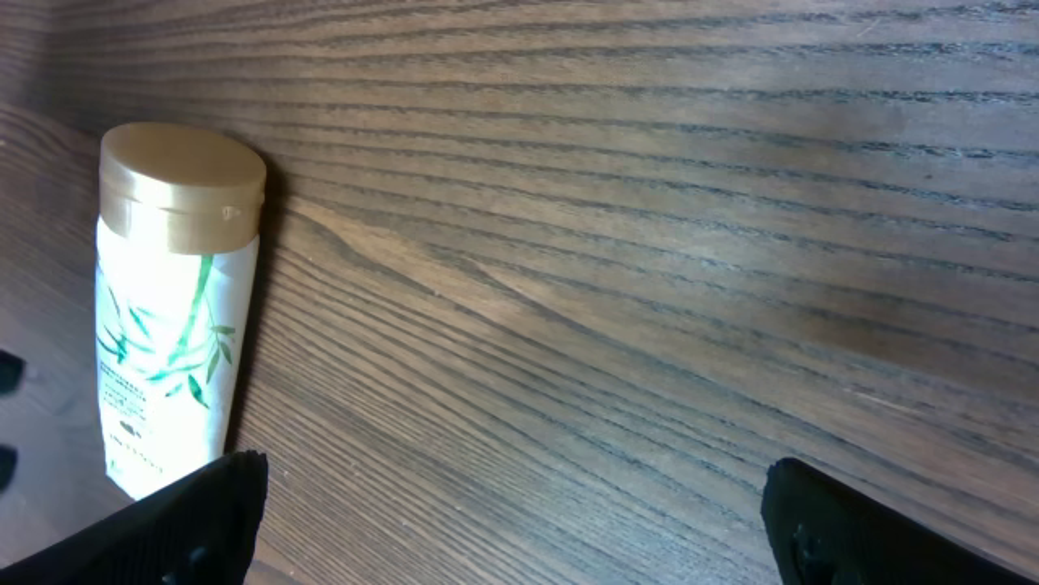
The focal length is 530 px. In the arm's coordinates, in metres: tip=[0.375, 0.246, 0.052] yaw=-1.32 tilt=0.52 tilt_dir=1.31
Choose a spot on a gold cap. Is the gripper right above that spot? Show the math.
Gold cap: at (182, 176)
Going straight down, the gripper lands at: (610, 380)
Error right in the picture ≈ -0.138 m
Error up in the picture ≈ 0.057 m
Picture right, in the arm's axes = (cos(yaw), sin(yaw)) = (cos(-1.32), sin(-1.32)) = (0.248, -0.969)
Picture up, in the arm's axes = (-sin(yaw), cos(yaw)) = (0.969, 0.248)
Move = error right · picture right + error up · picture up = -0.138 · (0.248, -0.969) + 0.057 · (0.969, 0.248) = (0.021, 0.148) m
New position = tip + move = (0.375, 0.246) + (0.021, 0.148) = (0.396, 0.394) m
Distance to move = √(0.021² + 0.148²) = 0.149 m
Lined up (within 0.02 m)? 0.149 ≥ 0.02, so no
